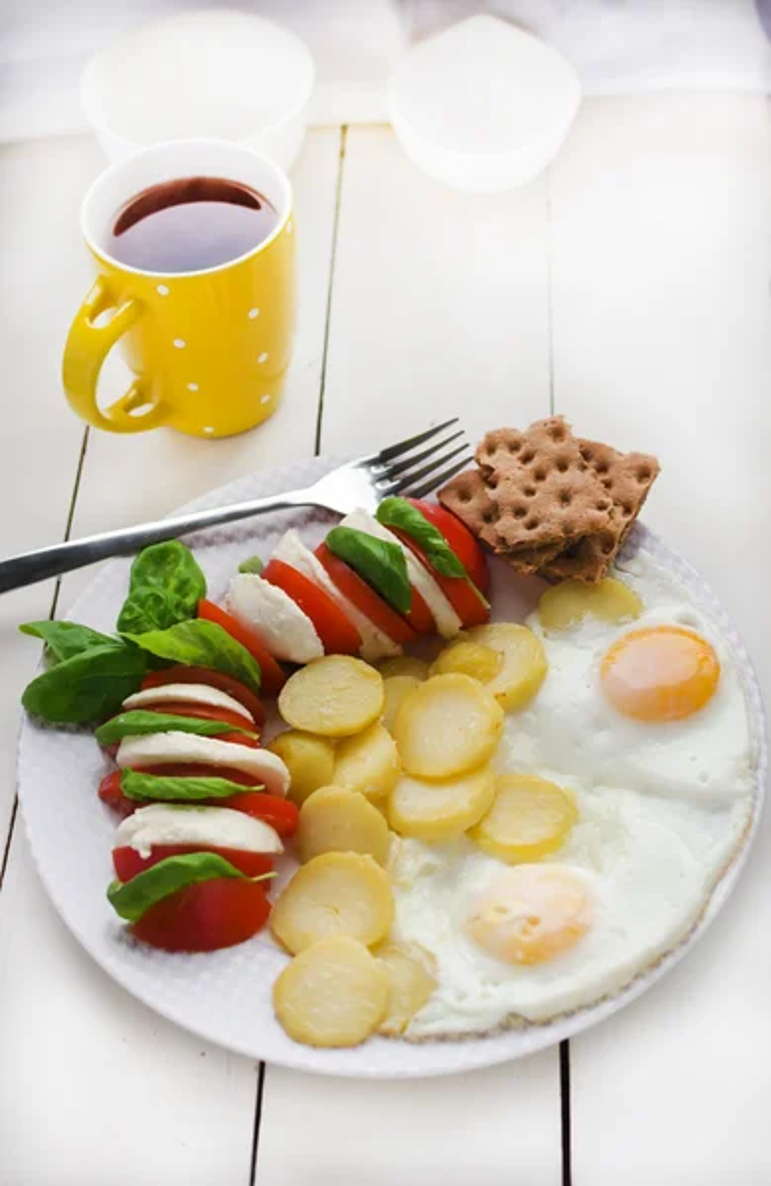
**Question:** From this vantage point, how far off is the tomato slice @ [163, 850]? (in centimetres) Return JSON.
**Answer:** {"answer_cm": 68.7}

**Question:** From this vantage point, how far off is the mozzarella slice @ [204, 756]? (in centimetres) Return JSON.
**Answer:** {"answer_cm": 70.2}

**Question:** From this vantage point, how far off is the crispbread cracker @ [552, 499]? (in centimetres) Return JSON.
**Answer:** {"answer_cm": 76.9}

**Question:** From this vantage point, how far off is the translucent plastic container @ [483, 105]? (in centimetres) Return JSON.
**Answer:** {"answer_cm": 101.1}

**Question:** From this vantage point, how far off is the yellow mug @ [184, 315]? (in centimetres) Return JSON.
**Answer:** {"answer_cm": 80.8}

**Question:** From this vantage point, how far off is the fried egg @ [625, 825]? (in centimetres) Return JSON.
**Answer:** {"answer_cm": 71.4}

